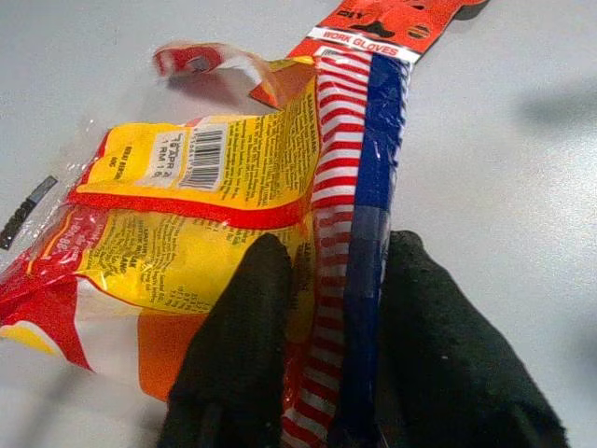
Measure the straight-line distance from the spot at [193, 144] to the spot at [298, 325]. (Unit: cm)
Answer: Just about 8.3 cm.
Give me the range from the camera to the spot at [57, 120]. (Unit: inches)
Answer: 6.7 in, roughly.
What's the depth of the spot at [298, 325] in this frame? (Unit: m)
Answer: 0.091 m or so.
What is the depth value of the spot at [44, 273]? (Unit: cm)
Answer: Roughly 11.7 cm from the viewpoint.
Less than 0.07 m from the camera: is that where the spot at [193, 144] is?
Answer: nope
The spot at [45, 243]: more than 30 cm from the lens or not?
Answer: nope
